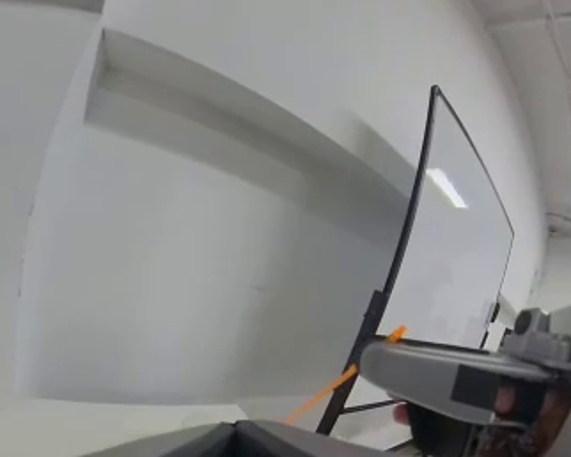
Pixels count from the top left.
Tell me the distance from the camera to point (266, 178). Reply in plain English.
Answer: I'd estimate 75.1 centimetres.
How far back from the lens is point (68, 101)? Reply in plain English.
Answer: Approximately 33.6 centimetres.
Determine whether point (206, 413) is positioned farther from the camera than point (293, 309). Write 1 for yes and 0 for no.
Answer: 0
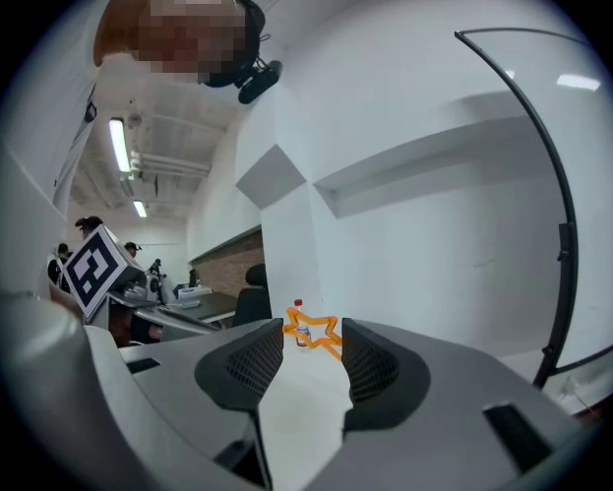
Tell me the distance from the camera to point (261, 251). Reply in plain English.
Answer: I'd estimate 121.9 centimetres.
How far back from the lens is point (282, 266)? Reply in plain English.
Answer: Approximately 69.9 centimetres.
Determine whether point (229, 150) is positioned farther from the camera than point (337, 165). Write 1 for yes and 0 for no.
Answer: 1
